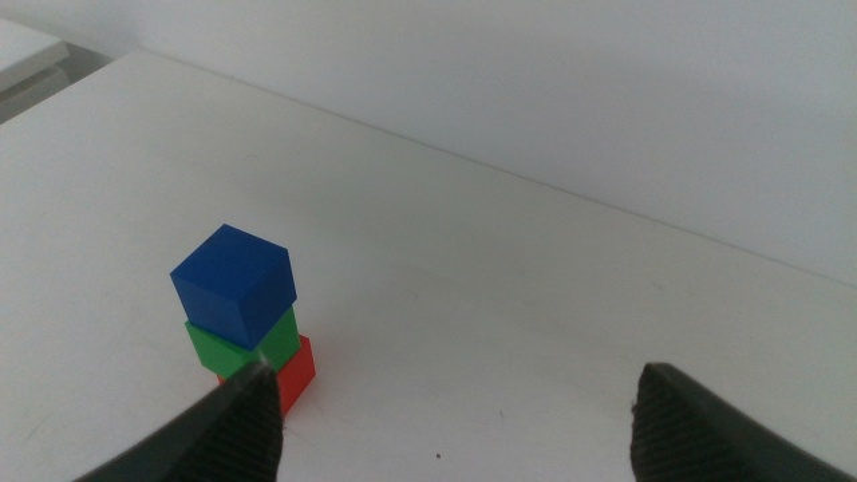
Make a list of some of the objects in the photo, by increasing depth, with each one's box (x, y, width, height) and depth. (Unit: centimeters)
blue cube: [170, 225, 126, 126], 37.4 cm
green cube: [185, 307, 115, 71], 42.0 cm
red cube: [277, 335, 39, 80], 46.5 cm

